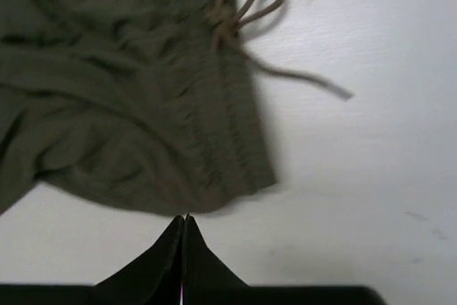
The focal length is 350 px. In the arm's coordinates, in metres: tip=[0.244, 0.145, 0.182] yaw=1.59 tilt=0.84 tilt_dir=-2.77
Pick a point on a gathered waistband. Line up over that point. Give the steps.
Gathered waistband: pixel (217, 142)
Where the gripper would land: (254, 187)
Error right in the image ≈ -0.027 m
Error up in the image ≈ 0.035 m
Image right, in the arm's axes = (cos(yaw), sin(yaw)) = (cos(1.59), sin(1.59)) = (-0.019, 1.000)
Image up, in the arm's axes = (-sin(yaw), cos(yaw)) = (-1.000, -0.019)
Move = error right · image right + error up · image up = -0.027 · (-0.019, 1.000) + 0.035 · (-1.000, -0.019) = (-0.034, -0.028) m
Target = tip + move = (0.244, 0.145) + (-0.034, -0.028) = (0.210, 0.117) m
Distance to move = √((-0.034)² + (-0.028)²) = 0.044 m
Lined up before moving (within 0.02 m)? 0.044 ≥ 0.02, so no
